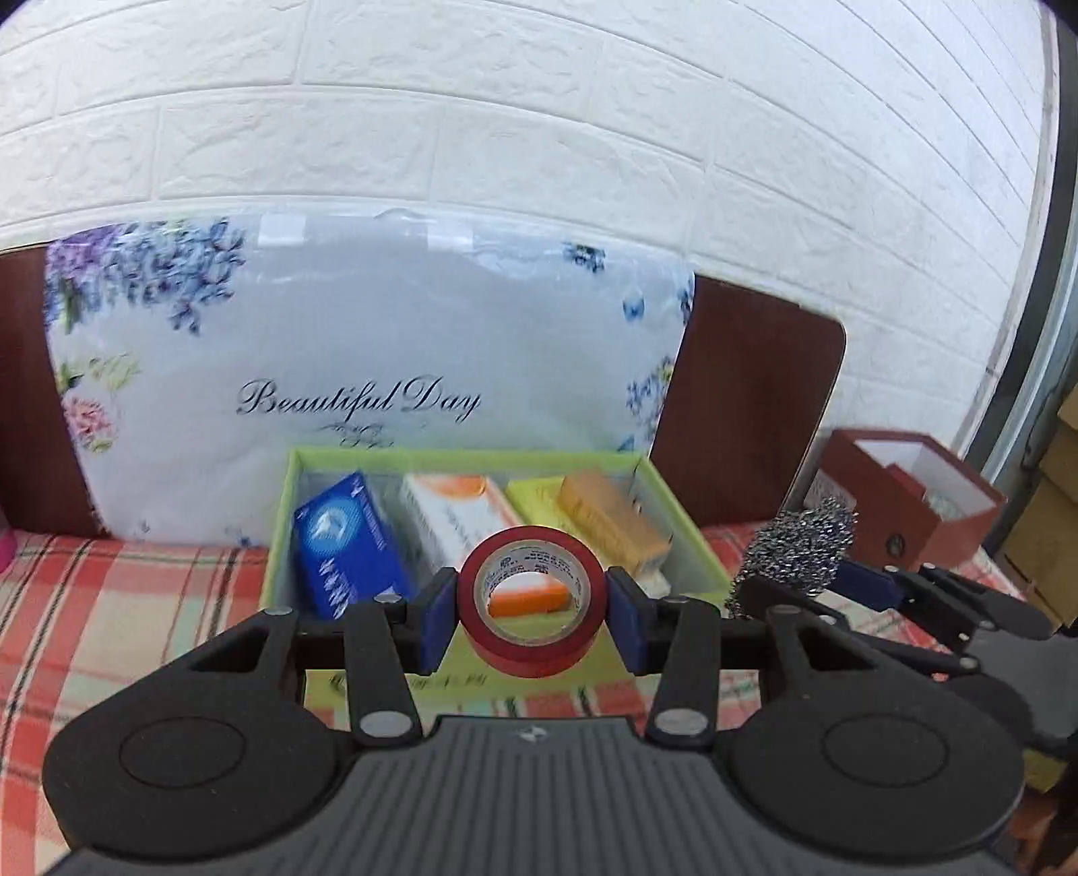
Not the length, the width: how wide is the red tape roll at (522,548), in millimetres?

42 millimetres

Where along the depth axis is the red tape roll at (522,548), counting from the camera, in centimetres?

14.8 centimetres

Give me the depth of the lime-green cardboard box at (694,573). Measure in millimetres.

329 millimetres

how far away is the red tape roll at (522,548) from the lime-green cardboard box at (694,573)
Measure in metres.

0.222 metres

